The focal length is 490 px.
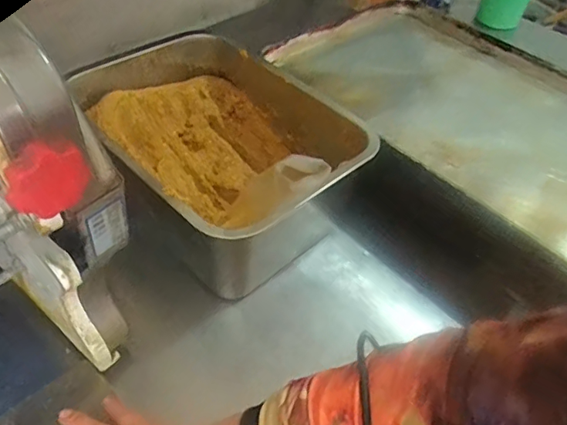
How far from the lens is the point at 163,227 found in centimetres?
60.3

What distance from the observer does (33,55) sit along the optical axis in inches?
11.07

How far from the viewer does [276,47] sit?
82.6cm

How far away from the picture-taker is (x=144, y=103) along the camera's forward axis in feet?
2.178

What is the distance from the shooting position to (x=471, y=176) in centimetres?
64.8

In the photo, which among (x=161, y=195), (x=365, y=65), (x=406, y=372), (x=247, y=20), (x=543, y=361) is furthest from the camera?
(x=247, y=20)

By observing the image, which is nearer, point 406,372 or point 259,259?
point 406,372

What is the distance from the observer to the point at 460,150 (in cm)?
68.5

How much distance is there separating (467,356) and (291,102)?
18.08 inches

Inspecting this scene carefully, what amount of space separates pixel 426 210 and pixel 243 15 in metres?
0.782

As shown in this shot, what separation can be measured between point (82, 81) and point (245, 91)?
0.717ft

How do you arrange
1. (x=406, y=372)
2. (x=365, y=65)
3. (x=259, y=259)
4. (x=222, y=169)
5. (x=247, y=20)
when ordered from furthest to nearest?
(x=247, y=20), (x=365, y=65), (x=222, y=169), (x=259, y=259), (x=406, y=372)

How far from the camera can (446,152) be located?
0.683 metres

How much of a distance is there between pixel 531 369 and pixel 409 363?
0.252 feet

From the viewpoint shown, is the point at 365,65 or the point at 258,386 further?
the point at 365,65

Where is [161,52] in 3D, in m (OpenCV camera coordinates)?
(-0.170, -0.223, 0.696)

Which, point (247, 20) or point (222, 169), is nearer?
point (222, 169)

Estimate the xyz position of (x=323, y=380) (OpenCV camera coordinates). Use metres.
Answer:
(0.028, 0.118, 0.345)

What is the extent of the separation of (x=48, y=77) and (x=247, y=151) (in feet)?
1.413

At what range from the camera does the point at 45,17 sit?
878mm

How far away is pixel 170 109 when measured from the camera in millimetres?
686

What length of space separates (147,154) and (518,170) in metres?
0.490

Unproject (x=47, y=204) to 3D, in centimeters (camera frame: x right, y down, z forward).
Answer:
(-13.2, -0.4, 27.8)
